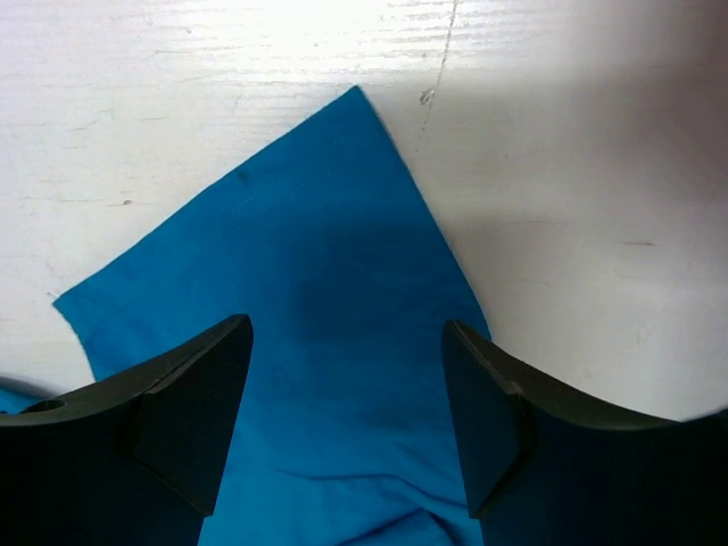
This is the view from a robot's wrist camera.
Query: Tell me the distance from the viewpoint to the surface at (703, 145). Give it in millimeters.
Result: 150
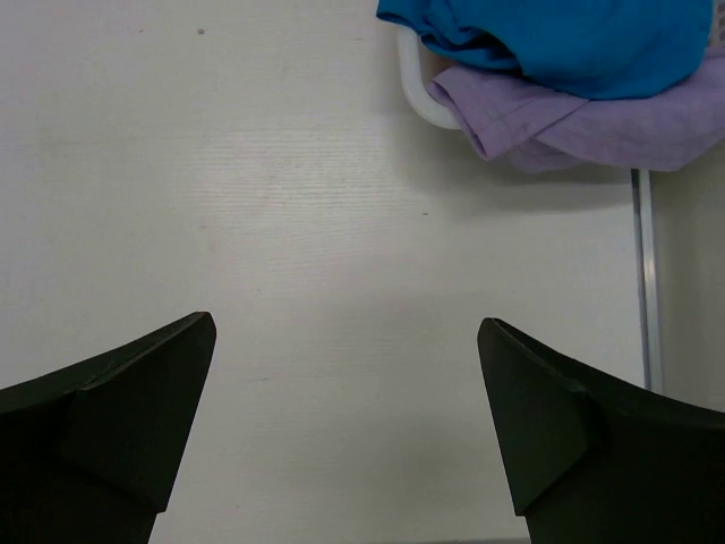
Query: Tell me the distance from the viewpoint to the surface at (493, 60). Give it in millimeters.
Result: 306
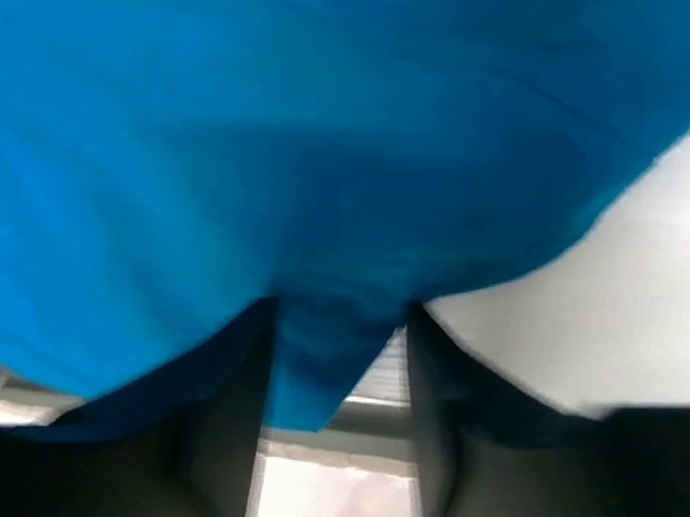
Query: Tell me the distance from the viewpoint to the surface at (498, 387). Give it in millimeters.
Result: 90
